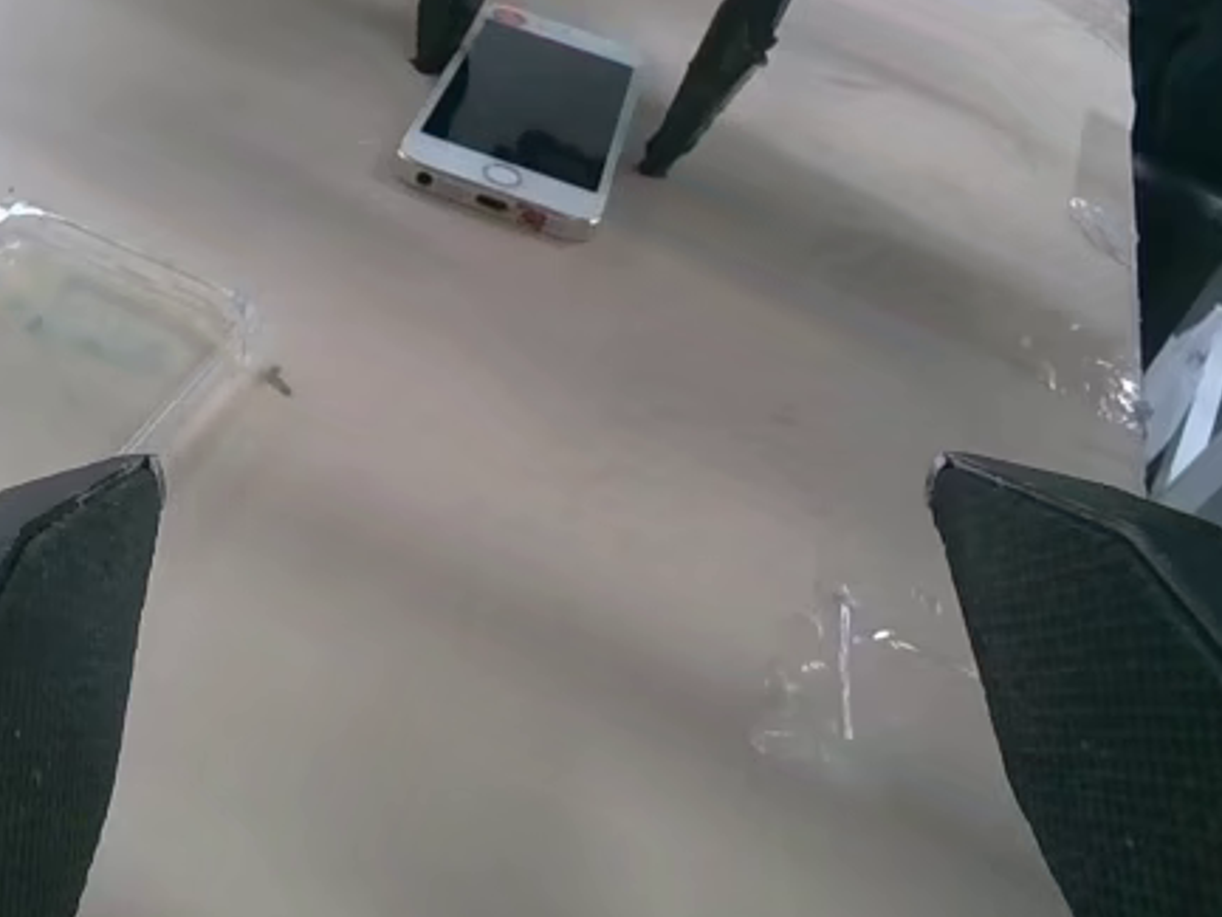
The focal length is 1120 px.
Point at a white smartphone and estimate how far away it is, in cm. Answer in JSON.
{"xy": [515, 136], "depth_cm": 29.1}
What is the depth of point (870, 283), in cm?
29.6
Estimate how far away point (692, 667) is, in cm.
18.2
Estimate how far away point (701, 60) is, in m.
0.294
